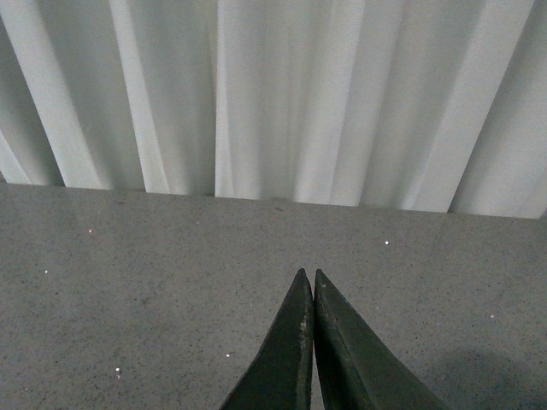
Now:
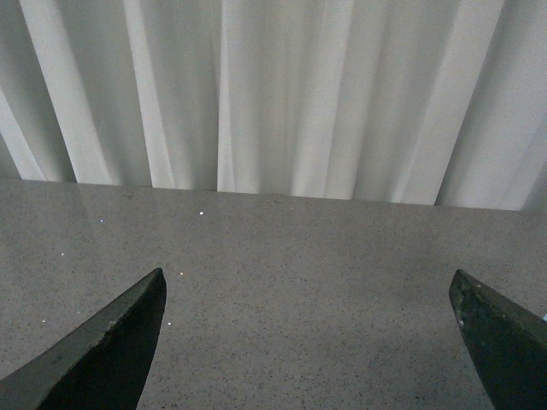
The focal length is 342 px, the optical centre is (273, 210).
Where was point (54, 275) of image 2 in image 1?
[36, 297]
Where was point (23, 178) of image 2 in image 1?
[8, 181]
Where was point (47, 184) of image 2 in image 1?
[33, 188]
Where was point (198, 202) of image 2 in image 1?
[194, 209]
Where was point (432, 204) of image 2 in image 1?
[445, 211]
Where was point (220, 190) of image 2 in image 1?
[218, 195]
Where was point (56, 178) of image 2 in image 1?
[43, 182]
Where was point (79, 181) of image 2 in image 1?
[67, 185]
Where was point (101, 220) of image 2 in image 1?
[89, 231]
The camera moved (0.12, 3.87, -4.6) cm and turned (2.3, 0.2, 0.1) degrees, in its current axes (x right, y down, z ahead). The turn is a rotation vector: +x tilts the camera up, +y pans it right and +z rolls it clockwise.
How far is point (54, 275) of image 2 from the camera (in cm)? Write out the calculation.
Same point in image 1: (36, 297)
Lens distortion: small
With the camera's turn undone = (36, 297) rotated by (-2.3, -0.2, -0.1) degrees = (32, 312)
Parallax in y = 312 - 275 = 37 px
Pixels from centre = 312 - 210 = 102 px
Depth = (focal length × move down - pixels from centre × move ahead) / parallax = (342 × 3.87 - 102 × (-4.6)) / 37 = (1323.54 - (-469.2)) / 37 = 1792.74 / 37 = 48.5 cm
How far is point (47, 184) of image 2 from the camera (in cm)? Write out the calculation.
Same point in image 1: (33, 188)
Lens distortion: small
With the camera's turn undone = (33, 188) rotated by (-2.3, -0.2, -0.1) degrees = (32, 202)
Parallax in y = 202 - 184 = 18 px
Pixels from centre = 202 - 210 = -8 px
Depth = (focal length × move down - pixels from centre × move ahead) / parallax = (342 × 3.87 - (-8) × (-4.6)) / 18 = (1323.54 - 36.8) / 18 = 1286.74 / 18 = 71.5 cm
